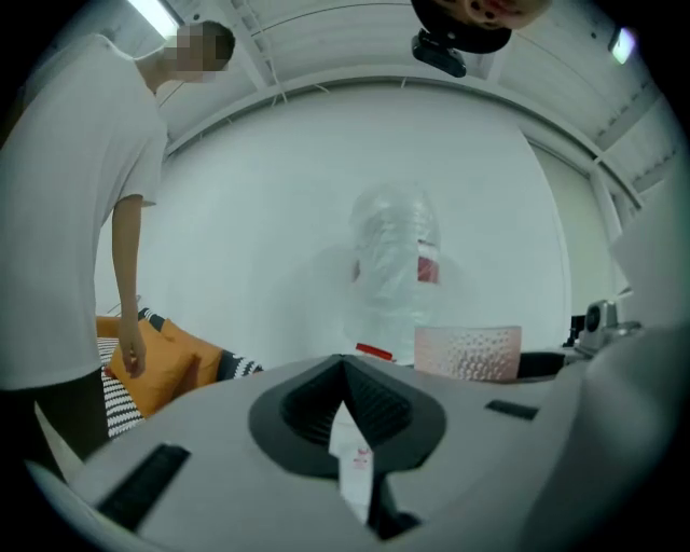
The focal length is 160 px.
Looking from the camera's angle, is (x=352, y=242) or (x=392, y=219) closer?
(x=392, y=219)

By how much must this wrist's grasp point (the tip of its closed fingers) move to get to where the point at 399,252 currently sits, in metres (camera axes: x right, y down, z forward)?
(0.119, -0.111, 0.250)

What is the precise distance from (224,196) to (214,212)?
0.437 feet

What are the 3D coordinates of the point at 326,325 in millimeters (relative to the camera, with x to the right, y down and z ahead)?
(-74, 194, 647)

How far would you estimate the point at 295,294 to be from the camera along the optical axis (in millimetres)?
691

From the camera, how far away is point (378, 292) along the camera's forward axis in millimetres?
362

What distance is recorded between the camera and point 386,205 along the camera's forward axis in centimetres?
38.4

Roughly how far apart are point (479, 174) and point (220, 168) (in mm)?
1791

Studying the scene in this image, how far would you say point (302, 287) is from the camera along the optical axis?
2.267 ft

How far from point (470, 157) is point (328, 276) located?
40.48 inches

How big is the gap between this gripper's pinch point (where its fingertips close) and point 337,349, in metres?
0.566

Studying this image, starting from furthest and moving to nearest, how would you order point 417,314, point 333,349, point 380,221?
1. point 333,349
2. point 380,221
3. point 417,314

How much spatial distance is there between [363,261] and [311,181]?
0.649m

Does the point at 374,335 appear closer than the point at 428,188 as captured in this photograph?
Yes

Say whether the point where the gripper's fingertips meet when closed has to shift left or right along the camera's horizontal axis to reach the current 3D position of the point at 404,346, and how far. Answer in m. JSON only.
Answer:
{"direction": "right", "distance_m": 0.130}

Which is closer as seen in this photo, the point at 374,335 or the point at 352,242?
the point at 374,335

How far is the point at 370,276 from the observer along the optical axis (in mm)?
377

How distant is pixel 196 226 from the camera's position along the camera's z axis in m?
0.912

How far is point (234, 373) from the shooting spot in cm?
60.0

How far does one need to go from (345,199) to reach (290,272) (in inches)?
16.74

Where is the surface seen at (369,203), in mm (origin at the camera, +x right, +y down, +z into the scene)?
(66, -198, 407)

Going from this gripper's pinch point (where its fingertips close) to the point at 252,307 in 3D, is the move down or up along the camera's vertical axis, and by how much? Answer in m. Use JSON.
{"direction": "down", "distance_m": 0.092}

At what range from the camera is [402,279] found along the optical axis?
1.147 feet

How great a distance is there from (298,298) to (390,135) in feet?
3.425

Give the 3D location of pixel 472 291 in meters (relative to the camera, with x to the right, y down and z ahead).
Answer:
(0.525, 0.057, 0.564)

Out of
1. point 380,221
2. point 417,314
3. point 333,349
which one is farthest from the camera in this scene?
point 333,349

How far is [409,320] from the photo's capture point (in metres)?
0.342
